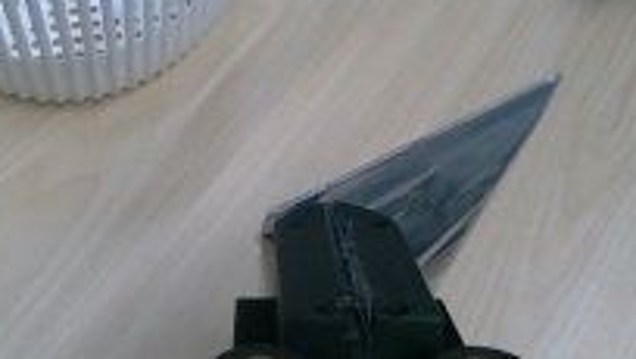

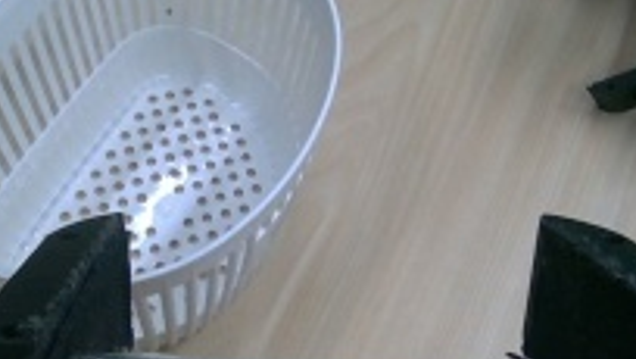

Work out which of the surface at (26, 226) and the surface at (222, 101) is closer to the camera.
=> the surface at (26, 226)
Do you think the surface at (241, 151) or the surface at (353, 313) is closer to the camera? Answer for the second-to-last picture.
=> the surface at (353, 313)
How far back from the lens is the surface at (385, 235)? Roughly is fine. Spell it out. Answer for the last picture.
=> thirty-one centimetres
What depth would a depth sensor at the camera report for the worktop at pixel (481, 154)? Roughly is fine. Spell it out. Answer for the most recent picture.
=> thirty-four centimetres
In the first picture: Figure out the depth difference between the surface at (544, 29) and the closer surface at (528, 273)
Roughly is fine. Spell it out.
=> seven centimetres
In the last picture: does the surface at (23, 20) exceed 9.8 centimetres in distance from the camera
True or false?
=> true
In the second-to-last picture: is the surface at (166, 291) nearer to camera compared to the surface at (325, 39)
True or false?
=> true
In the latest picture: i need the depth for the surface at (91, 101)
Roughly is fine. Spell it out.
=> thirty centimetres
